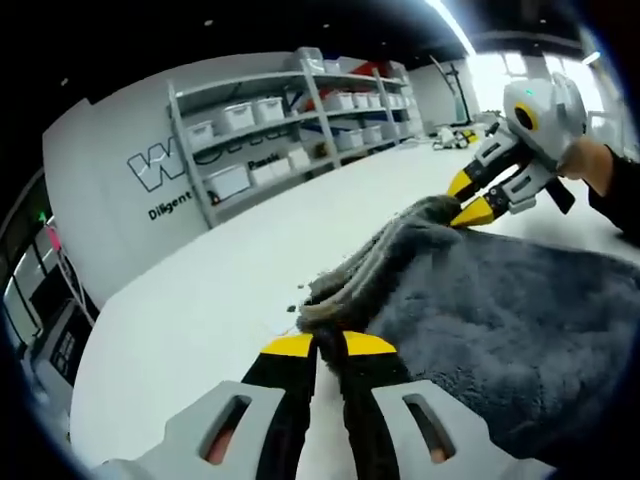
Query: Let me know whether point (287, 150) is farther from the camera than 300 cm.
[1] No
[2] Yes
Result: 1
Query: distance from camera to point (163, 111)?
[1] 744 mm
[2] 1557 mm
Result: 2
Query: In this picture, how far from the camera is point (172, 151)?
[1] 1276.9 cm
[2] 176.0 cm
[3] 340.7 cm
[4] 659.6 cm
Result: 2
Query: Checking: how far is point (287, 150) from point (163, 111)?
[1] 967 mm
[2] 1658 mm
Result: 2
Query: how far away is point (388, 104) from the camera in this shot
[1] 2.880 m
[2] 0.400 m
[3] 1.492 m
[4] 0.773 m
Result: 1
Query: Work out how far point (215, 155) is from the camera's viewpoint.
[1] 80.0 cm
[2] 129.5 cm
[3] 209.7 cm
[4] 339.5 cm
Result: 3
